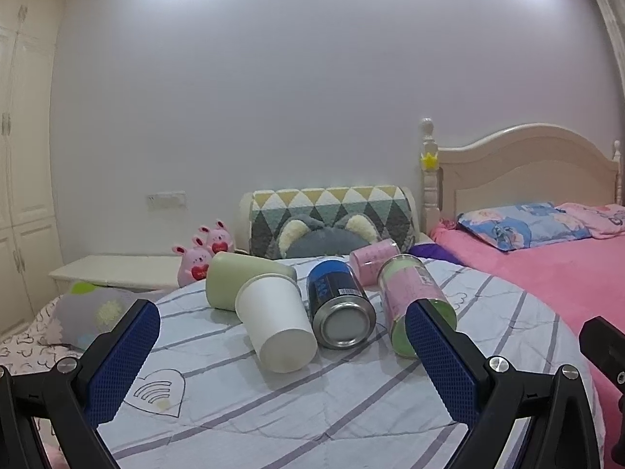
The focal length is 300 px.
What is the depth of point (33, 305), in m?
1.327
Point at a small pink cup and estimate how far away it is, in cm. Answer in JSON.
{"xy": [365, 262], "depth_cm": 41.3}
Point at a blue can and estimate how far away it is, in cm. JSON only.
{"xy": [341, 314], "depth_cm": 26.8}
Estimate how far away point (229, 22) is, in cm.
125.7
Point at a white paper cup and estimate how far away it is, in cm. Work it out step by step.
Location: (269, 305)
Endpoints: (247, 332), (306, 313)
Size in pixels = sqrt((306 - 247)^2 + (332 - 313)^2) = 62 px
True size: about 5.6 cm
Distance = focal length * true size / size in pixels = 300 * 5.6 / 62 = 27.1 cm
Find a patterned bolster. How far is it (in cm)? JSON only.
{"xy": [384, 203], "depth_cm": 115.3}
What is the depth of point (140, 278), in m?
1.185
